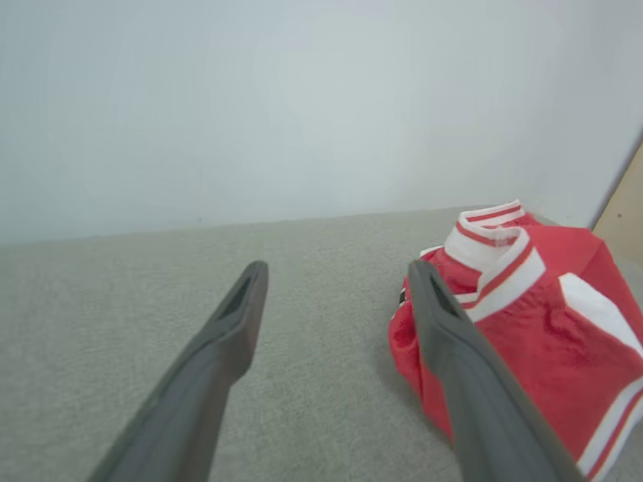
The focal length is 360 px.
Along the viewing direction, how far away is the surface at [388, 271]? Measure in cm. No need to be exact. Format: JSON

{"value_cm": 33}

Need depth of the surface at [166, 284] from the camera. Measure in cm. No need to be exact. Format: JSON

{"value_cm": 26}

What's the distance between the surface at [166, 284] and the surface at [584, 350]? Measure in cm. No need to be exact. Format: JSON

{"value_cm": 25}

What is the distance between the camera and the surface at [224, 467]? Measure in cm. No need to be exact. Format: JSON

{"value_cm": 16}

